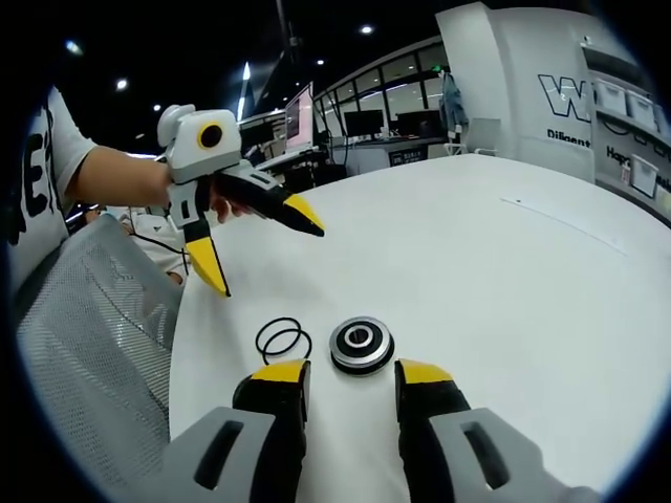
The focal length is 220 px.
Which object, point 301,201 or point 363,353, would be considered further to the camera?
point 301,201

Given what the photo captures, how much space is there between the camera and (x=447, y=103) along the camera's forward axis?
1.620 metres

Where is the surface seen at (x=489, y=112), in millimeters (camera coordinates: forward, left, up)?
(1443, -1374, 1376)

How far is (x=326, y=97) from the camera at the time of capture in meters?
3.780

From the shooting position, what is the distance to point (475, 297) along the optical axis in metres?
0.172

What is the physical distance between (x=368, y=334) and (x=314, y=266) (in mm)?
141

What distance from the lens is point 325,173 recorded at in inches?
97.97

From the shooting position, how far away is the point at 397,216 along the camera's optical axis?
351mm

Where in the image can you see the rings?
[282,341]

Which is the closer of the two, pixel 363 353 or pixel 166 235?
pixel 363 353

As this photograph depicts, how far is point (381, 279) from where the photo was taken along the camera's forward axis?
0.727 feet

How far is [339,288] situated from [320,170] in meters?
2.604

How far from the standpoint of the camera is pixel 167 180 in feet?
0.558

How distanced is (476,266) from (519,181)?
459mm

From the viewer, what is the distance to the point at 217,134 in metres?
0.159

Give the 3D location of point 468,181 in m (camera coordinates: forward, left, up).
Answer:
(0.469, -0.306, 0.187)

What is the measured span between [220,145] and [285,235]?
0.212m

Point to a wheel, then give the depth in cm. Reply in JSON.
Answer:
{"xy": [362, 345], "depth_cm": 13.5}

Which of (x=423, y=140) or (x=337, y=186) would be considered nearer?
(x=337, y=186)
